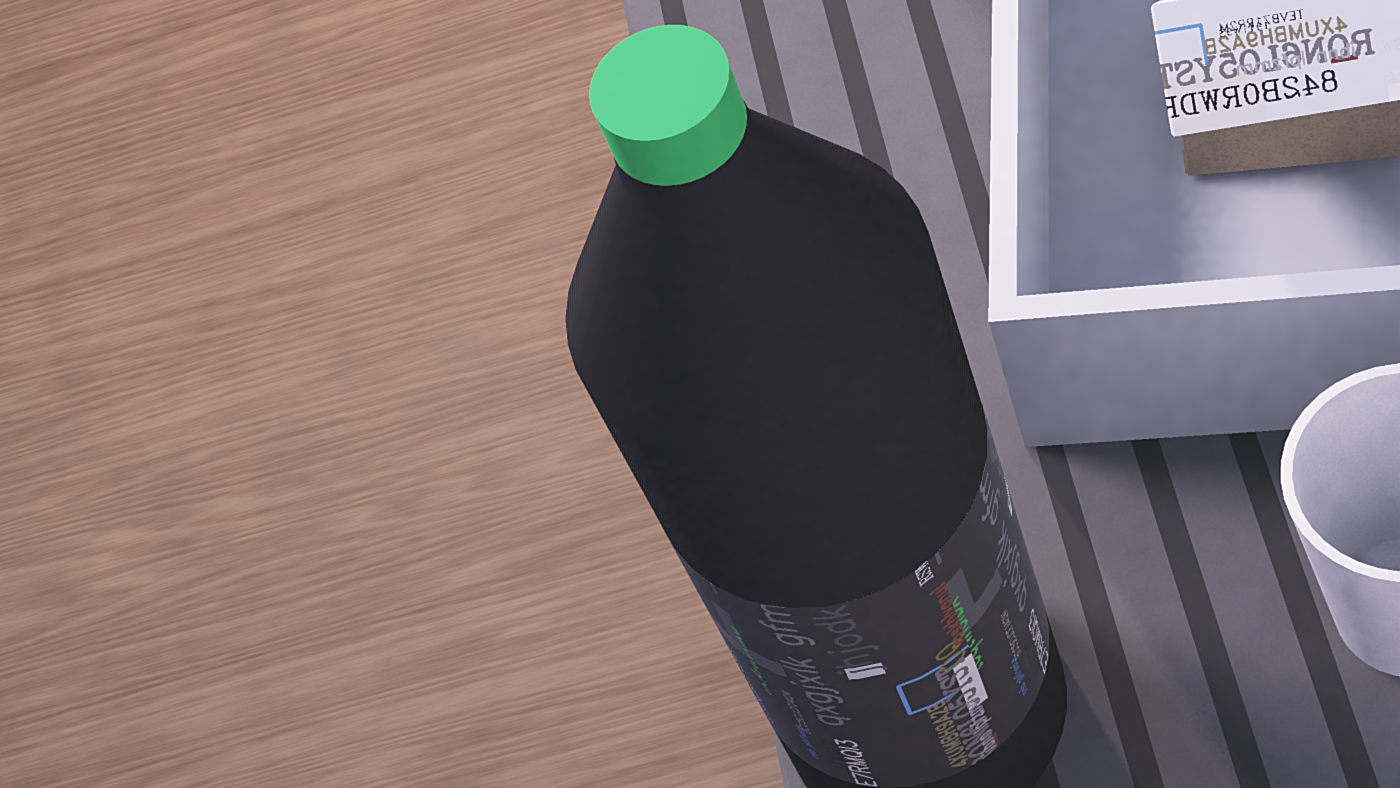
Input: Depth ordering question: the bottle at 810,432 in front of the spot at pixel 810,781 relative to the camera? Answer yes or no.
Output: yes
Input: Which of the spot at pixel 1169,416 and the spot at pixel 185,755 is at the front, depth-wise? Use a full sentence.
Output: Checking the spot at pixel 1169,416 against the spot at pixel 185,755, the one with less depth is the spot at pixel 1169,416.
Input: Which one is closer to the lens, the spot at pixel 1274,162 or the spot at pixel 1205,27, in this image? Use a full sentence.
Output: In the depth comparison of the spot at pixel 1274,162 and the spot at pixel 1205,27, the closer one is the spot at pixel 1205,27.
